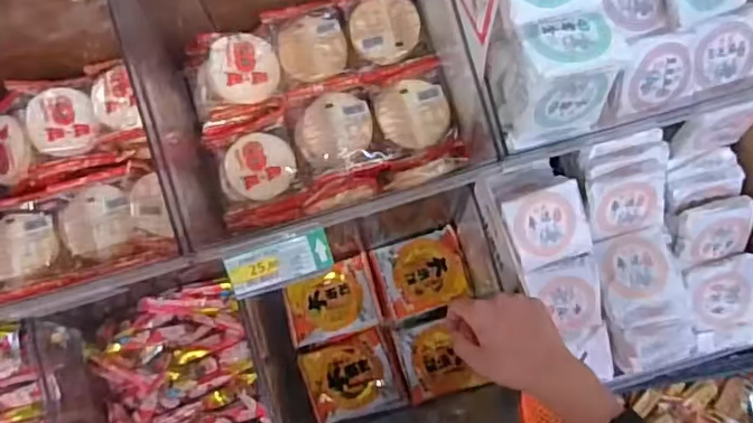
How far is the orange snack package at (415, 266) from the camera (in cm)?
91.1
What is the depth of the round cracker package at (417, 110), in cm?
69.0
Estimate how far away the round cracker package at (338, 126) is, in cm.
69.0
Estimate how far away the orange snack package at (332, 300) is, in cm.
90.1
